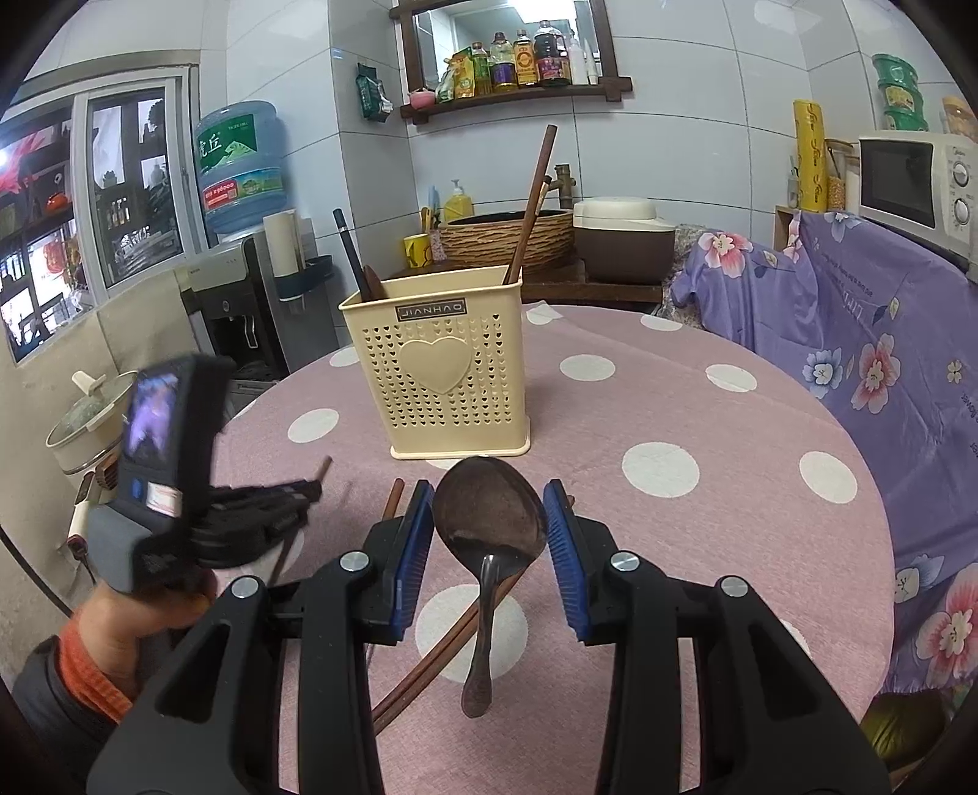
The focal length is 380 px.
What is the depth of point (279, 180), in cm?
83.8
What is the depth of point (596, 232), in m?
0.710
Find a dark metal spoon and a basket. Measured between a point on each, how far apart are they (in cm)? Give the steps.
Dark metal spoon: pixel (489, 514), depth ≈ 10.5 cm
Basket: pixel (447, 366), depth ≈ 29.1 cm
Difference in the image plane ≈ 6.6 cm
Depth difference = 29.1 - 10.5 = 18.6 cm
Total distance = √(difference in the image plane² + depth difference²) = √(6.6² + 18.6²) = 19.7 cm
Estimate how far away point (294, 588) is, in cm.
6.6
